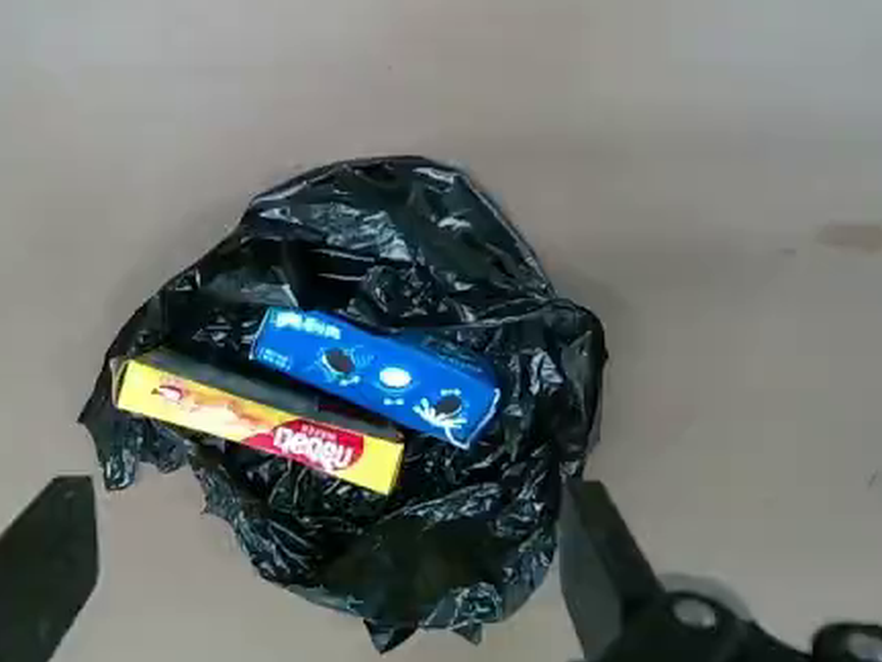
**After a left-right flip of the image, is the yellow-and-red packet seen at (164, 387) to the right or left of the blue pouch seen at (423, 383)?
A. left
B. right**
B

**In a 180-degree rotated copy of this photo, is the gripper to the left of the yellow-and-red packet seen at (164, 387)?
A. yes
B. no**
A

